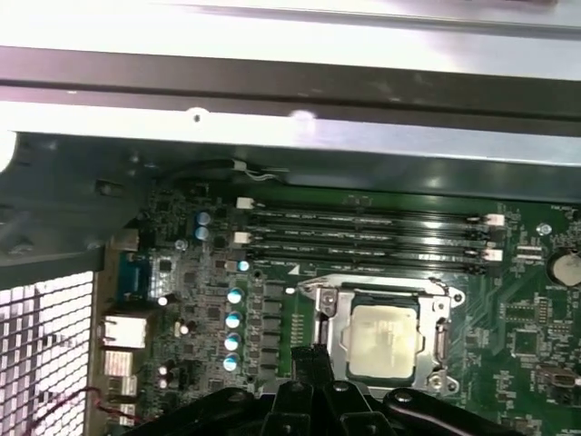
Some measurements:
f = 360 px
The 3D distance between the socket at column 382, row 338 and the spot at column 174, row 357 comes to 130 mm.
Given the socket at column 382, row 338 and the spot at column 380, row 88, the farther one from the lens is the socket at column 382, row 338.
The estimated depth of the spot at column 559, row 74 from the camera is 253 mm.
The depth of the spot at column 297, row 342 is 226 mm.
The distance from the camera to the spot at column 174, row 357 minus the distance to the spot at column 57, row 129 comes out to 146 mm.
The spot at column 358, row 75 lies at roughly 77 mm from the camera.
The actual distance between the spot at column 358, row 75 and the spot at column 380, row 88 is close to 6 mm.
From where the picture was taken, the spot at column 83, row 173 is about 129 mm away.
